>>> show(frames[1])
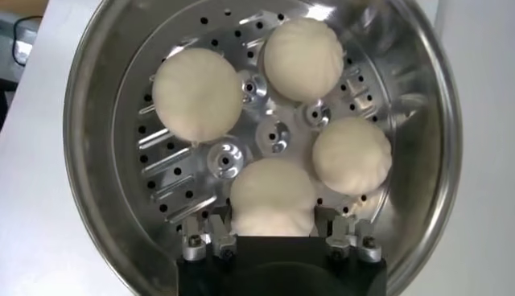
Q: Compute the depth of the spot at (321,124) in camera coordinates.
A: 10.4 inches.
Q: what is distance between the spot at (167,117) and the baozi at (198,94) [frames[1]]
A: 1.2 inches.
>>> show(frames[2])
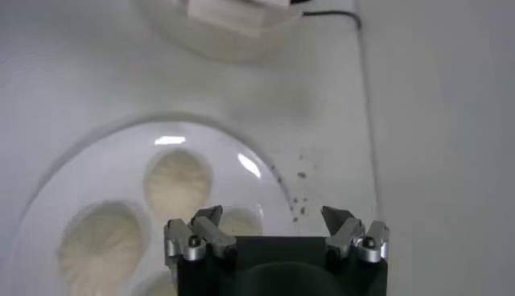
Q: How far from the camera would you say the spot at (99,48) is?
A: 13.7 inches.
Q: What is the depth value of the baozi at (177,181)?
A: 13.6 inches.
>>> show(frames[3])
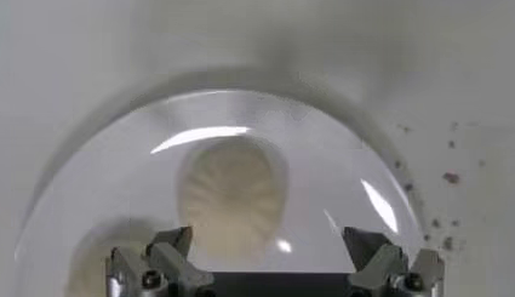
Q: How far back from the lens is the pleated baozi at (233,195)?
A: 12.5 inches.
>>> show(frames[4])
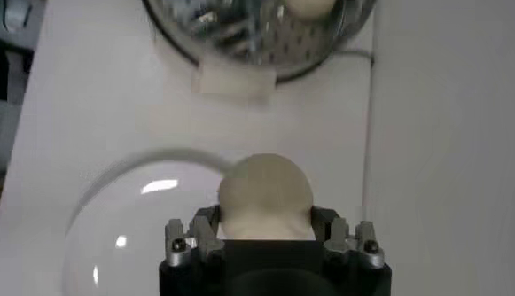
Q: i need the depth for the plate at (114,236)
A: 17.5 inches.
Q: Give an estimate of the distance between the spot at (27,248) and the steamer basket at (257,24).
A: 18.2 inches.
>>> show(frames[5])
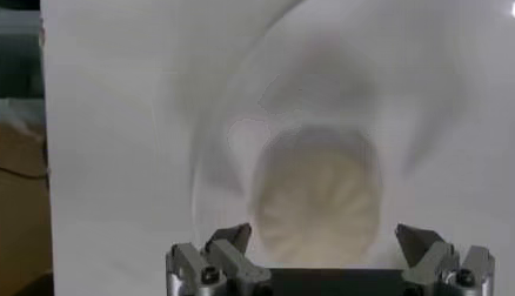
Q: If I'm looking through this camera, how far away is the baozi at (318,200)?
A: 10.4 inches.
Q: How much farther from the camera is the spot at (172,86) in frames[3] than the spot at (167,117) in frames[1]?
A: 4.5 inches.
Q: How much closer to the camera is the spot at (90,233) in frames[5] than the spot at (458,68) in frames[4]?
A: 5.0 inches.
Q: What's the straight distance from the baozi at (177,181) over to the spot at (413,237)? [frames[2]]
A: 14.4 inches.
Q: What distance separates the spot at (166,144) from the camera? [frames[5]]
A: 10.8 inches.
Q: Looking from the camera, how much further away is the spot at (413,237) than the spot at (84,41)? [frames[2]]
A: 2.5 inches.
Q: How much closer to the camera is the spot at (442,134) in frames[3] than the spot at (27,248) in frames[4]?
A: 2.8 inches.
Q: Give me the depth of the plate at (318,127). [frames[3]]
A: 12.2 inches.
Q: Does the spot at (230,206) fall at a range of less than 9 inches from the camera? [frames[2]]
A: No.
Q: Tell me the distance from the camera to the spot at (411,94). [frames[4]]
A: 19.1 inches.
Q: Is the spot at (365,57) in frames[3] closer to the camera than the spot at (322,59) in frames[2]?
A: Yes.
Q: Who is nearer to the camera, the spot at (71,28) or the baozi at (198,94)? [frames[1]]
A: The baozi at (198,94).
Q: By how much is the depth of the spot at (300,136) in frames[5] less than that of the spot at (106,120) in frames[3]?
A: 2.0 inches.
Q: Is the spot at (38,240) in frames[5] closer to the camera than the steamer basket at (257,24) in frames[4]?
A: No.
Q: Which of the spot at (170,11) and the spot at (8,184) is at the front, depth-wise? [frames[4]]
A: The spot at (170,11).
